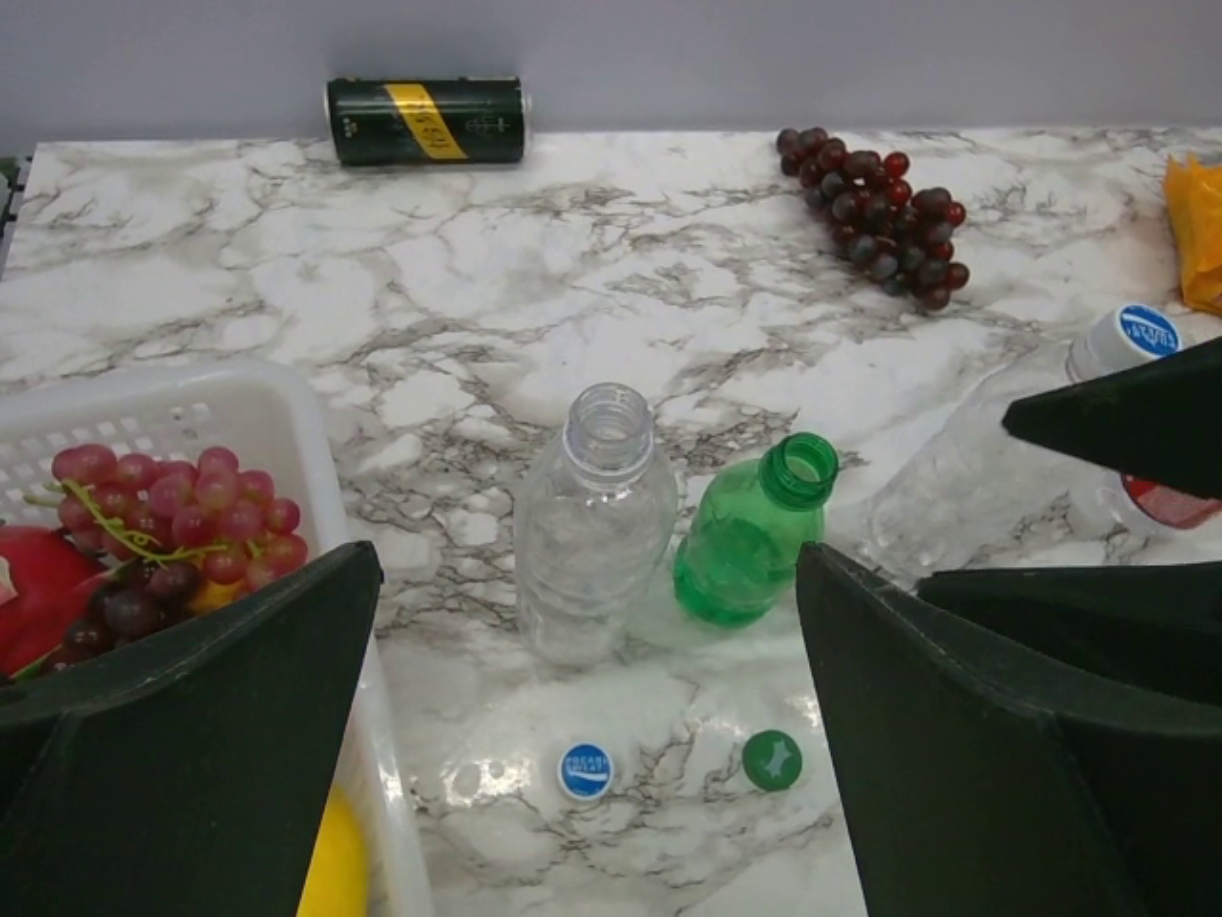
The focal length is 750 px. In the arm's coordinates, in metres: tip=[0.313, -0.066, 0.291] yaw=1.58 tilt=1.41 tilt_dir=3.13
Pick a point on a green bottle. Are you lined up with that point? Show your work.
Green bottle: at (760, 507)
Spot straight below the gripper: (542, 774)
Error right in the image ~ 0.085 m
Error up in the image ~ 0.088 m
Image right, in the arm's axes = (cos(yaw), sin(yaw)) = (cos(1.58), sin(1.58)) = (-0.009, 1.000)
Image up, in the arm's axes = (-sin(yaw), cos(yaw)) = (-1.000, -0.009)
Move = error right * image right + error up * image up = 0.085 * (-0.009, 1.000) + 0.088 * (-1.000, -0.009) = (-0.089, 0.084) m
New position = tip + move = (0.313, -0.066) + (-0.089, 0.084) = (0.224, 0.018) m
Length of the move = sqrt((-0.089)**2 + 0.084**2) = 0.122 m
Lined up (within 0.02 m)? 0.122 >= 0.02, so no
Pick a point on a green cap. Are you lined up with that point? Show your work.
Green cap: at (770, 753)
Spot straight below the gripper: (542, 774)
Error right in the image ~ 0.117 m
Error up in the image ~ 0.009 m
Image right, in the arm's axes = (cos(yaw), sin(yaw)) = (cos(1.58), sin(1.58)) = (-0.009, 1.000)
Image up, in the arm's axes = (-sin(yaw), cos(yaw)) = (-1.000, -0.009)
Move = error right * image right + error up * image up = 0.117 * (-0.009, 1.000) + 0.009 * (-1.000, -0.009) = (-0.010, 0.117) m
New position = tip + move = (0.313, -0.066) + (-0.010, 0.117) = (0.303, 0.051) m
Length of the move = sqrt((-0.010)**2 + 0.117**2) = 0.117 m
Lined up (within 0.02 m)? 0.117 >= 0.02, so no
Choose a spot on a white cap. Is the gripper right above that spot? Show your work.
White cap: at (1135, 335)
Spot straight below the gripper: (542, 774)
Error right in the image ~ 0.215 m
Error up in the image ~ 0.128 m
Image right, in the arm's axes = (cos(yaw), sin(yaw)) = (cos(1.58), sin(1.58)) = (-0.009, 1.000)
Image up, in the arm's axes = (-sin(yaw), cos(yaw)) = (-1.000, -0.009)
Move = error right * image right + error up * image up = 0.215 * (-0.009, 1.000) + 0.128 * (-1.000, -0.009) = (-0.130, 0.214) m
New position = tip + move = (0.313, -0.066) + (-0.130, 0.214) = (0.183, 0.148) m
Length of the move = sqrt((-0.130)**2 + 0.214**2) = 0.250 m
Lined up (within 0.02 m)? 0.250 >= 0.02, so no
